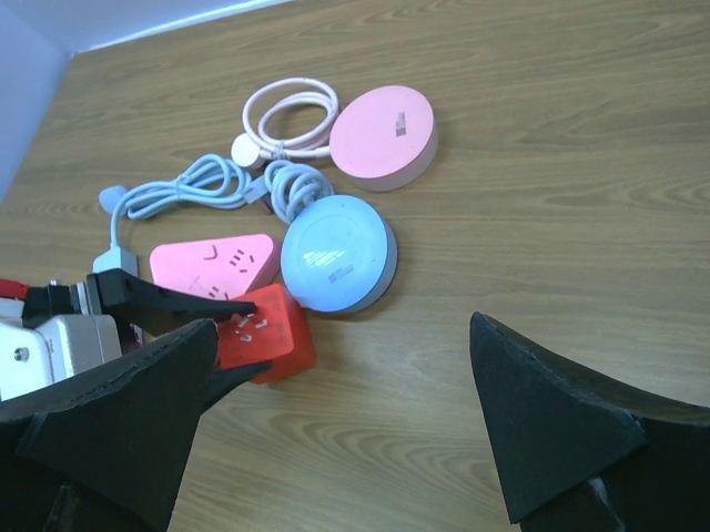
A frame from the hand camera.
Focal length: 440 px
Viewing the camera frame through a mirror by mistake, on which side of the gripper would the pink power strip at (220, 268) seem to be, left or right?
right
Which side of the image centre is crowded by the pink power strip, right or left?
left
